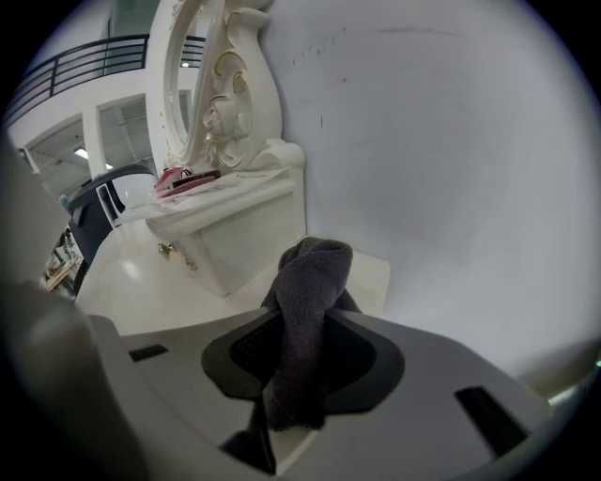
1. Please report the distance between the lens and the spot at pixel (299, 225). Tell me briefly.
195 mm from the camera.
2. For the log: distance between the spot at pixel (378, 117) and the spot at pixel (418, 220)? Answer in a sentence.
My estimate is 104 mm.
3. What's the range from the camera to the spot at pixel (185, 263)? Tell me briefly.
116 mm.
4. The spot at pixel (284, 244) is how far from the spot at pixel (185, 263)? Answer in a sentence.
They're about 114 mm apart.
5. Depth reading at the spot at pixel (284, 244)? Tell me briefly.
Roughly 180 mm.
